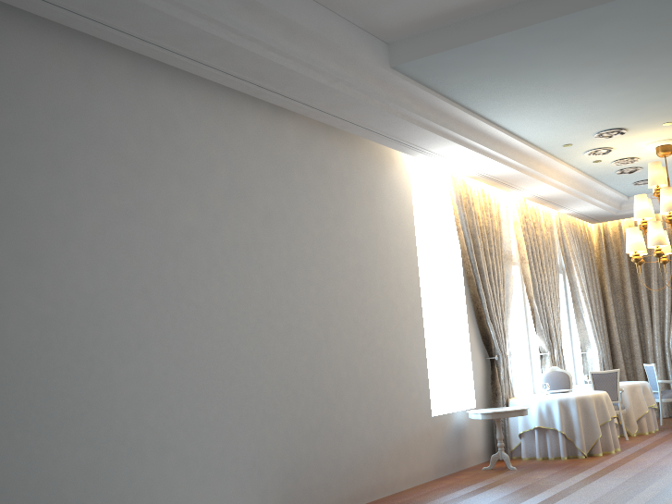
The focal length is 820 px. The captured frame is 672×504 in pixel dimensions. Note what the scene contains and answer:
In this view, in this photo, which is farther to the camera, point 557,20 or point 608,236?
point 608,236

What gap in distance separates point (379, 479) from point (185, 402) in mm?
3161

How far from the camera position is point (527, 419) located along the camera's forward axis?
11.4 m

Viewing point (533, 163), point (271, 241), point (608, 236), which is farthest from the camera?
point (608, 236)

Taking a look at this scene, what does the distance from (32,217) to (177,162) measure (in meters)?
1.60

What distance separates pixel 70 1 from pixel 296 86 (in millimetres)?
2435

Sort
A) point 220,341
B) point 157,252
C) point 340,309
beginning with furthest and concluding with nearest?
point 340,309, point 220,341, point 157,252

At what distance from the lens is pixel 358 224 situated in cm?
950

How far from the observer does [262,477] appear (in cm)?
744

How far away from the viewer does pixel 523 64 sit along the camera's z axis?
817 cm

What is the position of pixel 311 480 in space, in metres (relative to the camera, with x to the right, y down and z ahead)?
(-0.24, 2.24, 8.04)

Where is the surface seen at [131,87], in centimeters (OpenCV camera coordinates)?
(-167, -135, 678)

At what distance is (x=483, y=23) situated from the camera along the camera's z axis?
24.6 feet

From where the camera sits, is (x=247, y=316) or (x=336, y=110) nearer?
(x=247, y=316)

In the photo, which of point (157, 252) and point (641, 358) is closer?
point (157, 252)

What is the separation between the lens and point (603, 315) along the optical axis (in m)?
16.6

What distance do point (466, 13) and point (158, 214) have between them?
3.31m

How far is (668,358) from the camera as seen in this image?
1602 cm

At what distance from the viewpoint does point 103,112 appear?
255 inches

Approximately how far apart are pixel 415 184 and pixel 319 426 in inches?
192

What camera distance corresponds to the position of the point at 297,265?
836cm

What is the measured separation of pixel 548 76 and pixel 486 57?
101 cm

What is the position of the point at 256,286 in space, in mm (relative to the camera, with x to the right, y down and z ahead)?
(-749, 323, 7766)
